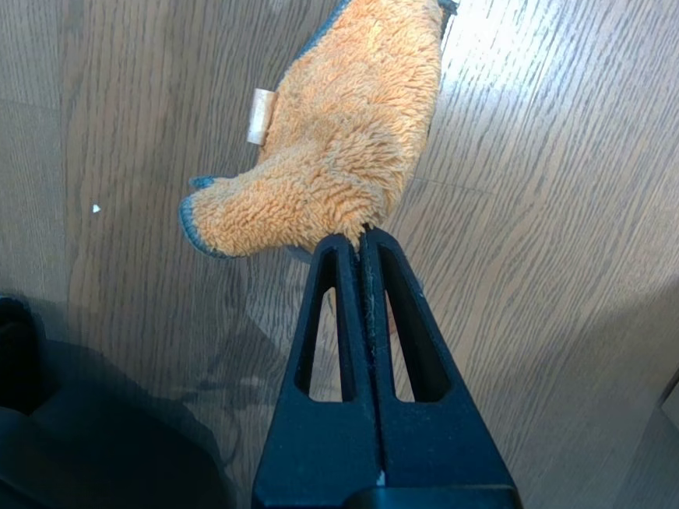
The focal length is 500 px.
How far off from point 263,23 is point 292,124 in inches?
10.52

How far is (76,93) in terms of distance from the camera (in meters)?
0.41

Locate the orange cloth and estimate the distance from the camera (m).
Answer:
(336, 136), 0.152 m

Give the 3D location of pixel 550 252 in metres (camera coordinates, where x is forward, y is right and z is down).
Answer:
(0.463, 0.190, -0.002)

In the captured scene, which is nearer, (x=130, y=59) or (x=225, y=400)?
(x=130, y=59)

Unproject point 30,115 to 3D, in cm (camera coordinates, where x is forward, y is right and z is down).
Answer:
(41.4, -26.8, -12.1)

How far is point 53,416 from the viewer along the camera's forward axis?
41.3 cm

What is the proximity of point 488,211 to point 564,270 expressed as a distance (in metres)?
0.10

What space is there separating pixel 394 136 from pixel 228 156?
0.31 m

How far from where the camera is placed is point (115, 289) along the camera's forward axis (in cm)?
48.1

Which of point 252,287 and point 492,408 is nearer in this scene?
point 252,287

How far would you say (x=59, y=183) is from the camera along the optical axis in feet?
1.44

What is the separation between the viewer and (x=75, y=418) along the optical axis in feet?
1.39

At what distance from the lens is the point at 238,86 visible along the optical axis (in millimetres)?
405

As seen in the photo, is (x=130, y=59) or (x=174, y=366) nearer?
(x=130, y=59)

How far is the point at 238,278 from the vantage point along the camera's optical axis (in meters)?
0.47

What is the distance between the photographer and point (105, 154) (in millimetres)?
428
